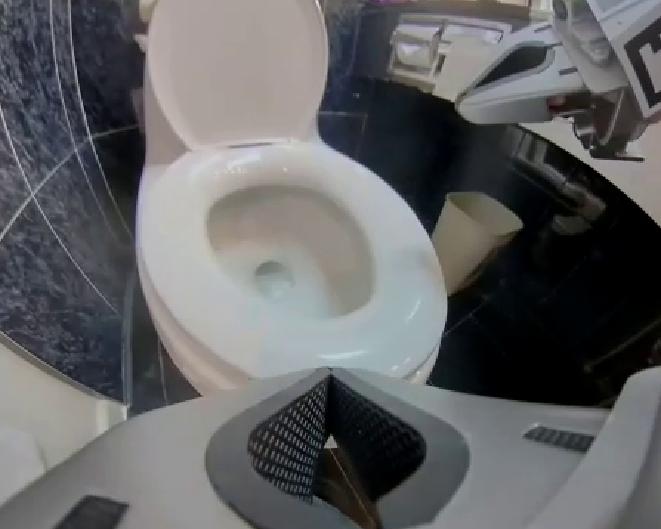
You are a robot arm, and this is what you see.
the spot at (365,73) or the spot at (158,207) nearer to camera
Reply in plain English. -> The spot at (158,207) is in front.
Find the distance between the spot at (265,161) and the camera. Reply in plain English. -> The spot at (265,161) sits about 384 mm away.
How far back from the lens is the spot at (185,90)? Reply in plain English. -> Around 297 mm.
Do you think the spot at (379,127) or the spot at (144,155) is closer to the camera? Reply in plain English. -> That would be the spot at (144,155).
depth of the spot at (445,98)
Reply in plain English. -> It's 391 mm away.
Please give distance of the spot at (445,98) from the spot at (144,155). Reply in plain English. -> Around 830 mm.
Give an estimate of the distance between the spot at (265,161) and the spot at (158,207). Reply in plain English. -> Looks like 209 mm.
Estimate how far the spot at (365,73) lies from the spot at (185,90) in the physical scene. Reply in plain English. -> The distance is about 545 mm.
